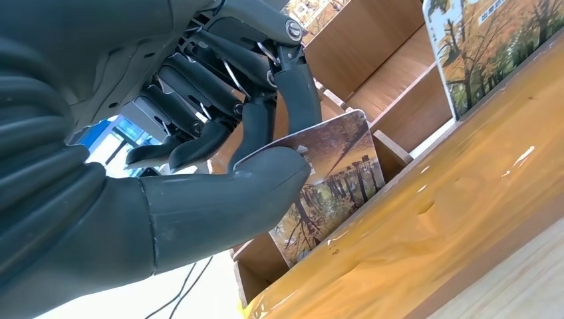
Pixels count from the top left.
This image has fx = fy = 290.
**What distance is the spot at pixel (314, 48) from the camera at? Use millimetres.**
about 220 mm

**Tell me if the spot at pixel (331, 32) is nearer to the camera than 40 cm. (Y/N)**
Y

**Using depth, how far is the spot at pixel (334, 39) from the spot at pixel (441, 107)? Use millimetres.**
about 106 mm

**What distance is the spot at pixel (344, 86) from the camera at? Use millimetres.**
about 233 mm

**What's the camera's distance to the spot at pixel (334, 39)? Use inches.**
about 8.7 in

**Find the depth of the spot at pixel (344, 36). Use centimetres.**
about 22.1 cm

